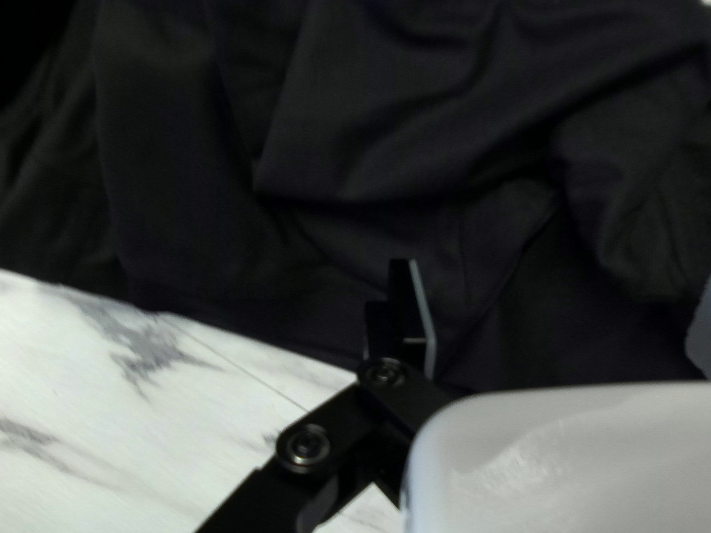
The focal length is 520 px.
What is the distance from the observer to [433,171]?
7.31 inches

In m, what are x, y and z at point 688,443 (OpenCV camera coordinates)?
(0.043, 0.023, 0.069)

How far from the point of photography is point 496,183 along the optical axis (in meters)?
0.20

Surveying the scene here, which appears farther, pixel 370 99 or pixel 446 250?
pixel 446 250

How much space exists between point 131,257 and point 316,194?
80 millimetres

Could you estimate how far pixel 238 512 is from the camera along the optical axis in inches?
3.30

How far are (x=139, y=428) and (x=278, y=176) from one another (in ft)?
0.62

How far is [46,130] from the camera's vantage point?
0.20 meters

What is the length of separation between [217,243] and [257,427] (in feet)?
0.40

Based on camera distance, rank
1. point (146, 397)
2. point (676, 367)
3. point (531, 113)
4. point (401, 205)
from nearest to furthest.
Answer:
point (531, 113) → point (401, 205) → point (676, 367) → point (146, 397)

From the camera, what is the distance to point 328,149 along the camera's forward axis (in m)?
0.19

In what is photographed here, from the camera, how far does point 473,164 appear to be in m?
0.19

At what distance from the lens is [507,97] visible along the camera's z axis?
0.586 ft

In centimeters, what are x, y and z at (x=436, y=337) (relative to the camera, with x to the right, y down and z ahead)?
(1.7, 1.5, 11.1)

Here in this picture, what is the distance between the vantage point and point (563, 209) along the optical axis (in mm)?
200

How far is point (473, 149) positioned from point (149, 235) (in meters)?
0.13

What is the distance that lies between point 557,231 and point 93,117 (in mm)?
183

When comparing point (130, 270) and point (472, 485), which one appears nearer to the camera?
point (472, 485)

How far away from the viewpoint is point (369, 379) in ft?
0.34

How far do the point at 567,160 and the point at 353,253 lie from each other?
8.7cm

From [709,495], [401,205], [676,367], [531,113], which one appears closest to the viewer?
[709,495]

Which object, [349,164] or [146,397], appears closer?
[349,164]

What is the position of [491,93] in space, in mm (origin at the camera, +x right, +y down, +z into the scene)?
(46, -59, 179)
